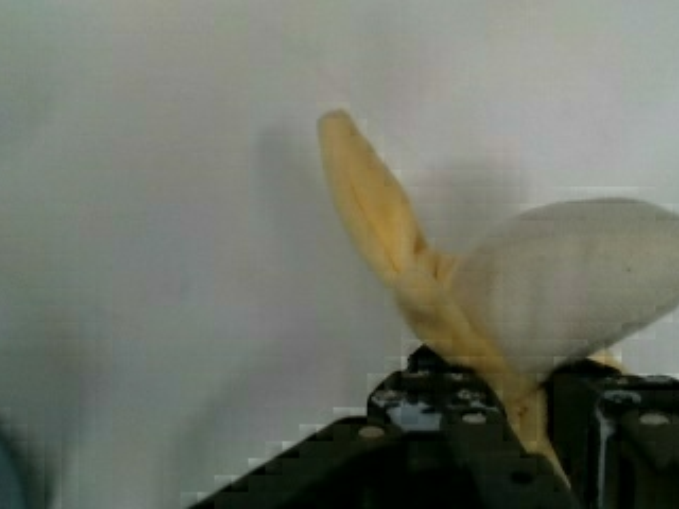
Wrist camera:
**How far is the spot at pixel (648,272) from where the picture was taken? [cm] Tell me briefly.**
The spot at pixel (648,272) sits about 14.7 centimeters away.

**does the camera sit more than 34 centimeters from the banana located at (503,287)
Answer yes or no.**
no

**Given 9 centimeters, is the spot at pixel (128,79) nearer the camera than that? Answer yes or no.**
no

**Range to the spot at pixel (607,397)? [cm] Tell me briefly.**
12.7 centimeters or so.

**Depth to the spot at pixel (155,117), please. [cm] Tell me briefly.**
20.2 centimeters or so.

**How much is the distance from the spot at pixel (270,376) to the banana located at (503,287)? [cm] Tell me briefly.**
About 7.8 centimeters, straight-line.

